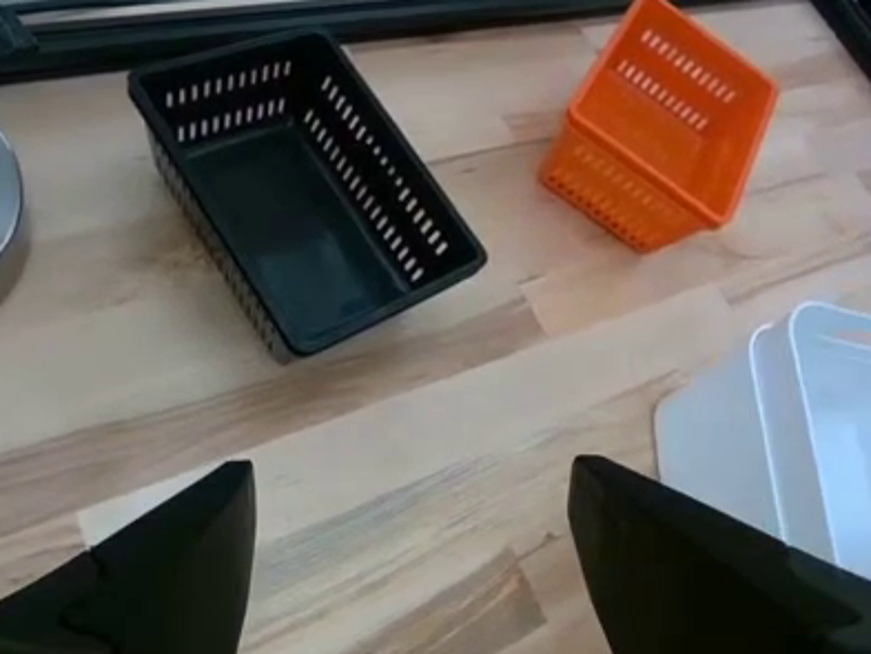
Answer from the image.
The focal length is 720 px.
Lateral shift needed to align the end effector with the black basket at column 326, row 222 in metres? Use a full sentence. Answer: Compared with the fingertips, the black basket at column 326, row 222 sits off to the side by 0.022m left.
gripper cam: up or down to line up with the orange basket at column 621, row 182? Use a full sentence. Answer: In the camera picture, the vertical way to aim at the orange basket at column 621, row 182 is up.
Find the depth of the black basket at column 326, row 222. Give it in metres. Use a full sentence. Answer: Relative to the camera, the black basket at column 326, row 222 sits at a depth of 0.395m.
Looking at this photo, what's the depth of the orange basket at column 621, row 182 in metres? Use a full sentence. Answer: The distance from the camera to the orange basket at column 621, row 182 is 0.431m.
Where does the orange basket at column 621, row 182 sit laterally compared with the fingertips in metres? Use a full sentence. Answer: The horizontal offset in the image from the tool tip to the orange basket at column 621, row 182 is 0.154m right.
